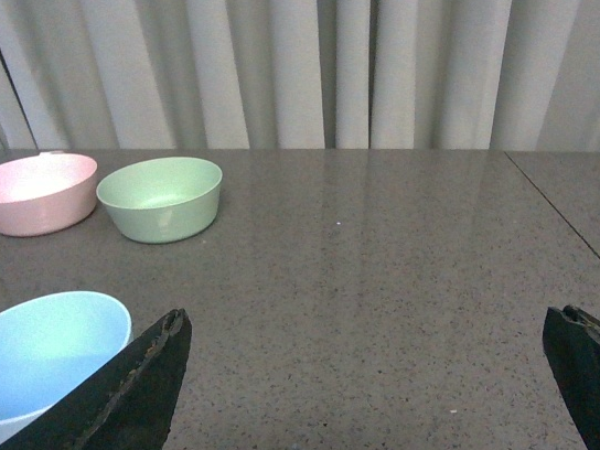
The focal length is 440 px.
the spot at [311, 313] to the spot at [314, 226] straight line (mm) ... 130
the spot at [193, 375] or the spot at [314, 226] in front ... spot at [193, 375]
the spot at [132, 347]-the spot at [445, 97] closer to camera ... spot at [132, 347]
